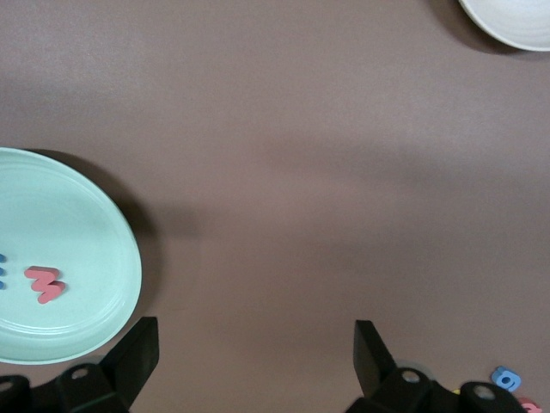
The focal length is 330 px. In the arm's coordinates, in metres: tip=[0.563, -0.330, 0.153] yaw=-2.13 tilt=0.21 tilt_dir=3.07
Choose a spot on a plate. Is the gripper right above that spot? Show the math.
Plate: at (62, 225)
Where the gripper would land: (250, 231)
Offset right in the image ≈ -0.165 m
Offset up in the image ≈ 0.016 m
Image right, in the arm's axes = (cos(yaw), sin(yaw)) = (cos(-2.13), sin(-2.13)) = (-0.531, -0.848)
Image up, in the arm's axes = (-sin(yaw), cos(yaw)) = (0.848, -0.531)
Move = offset right × image right + offset up × image up = -0.165 × (-0.531, -0.848) + 0.016 × (0.848, -0.531) = (0.101, 0.131) m
New position = tip + move = (0.563, -0.330) + (0.101, 0.131) = (0.664, -0.199) m
Distance to move = √(0.101² + 0.131²) = 0.165 m
Lined up (within 0.02 m)? 0.165 ≥ 0.02, so no
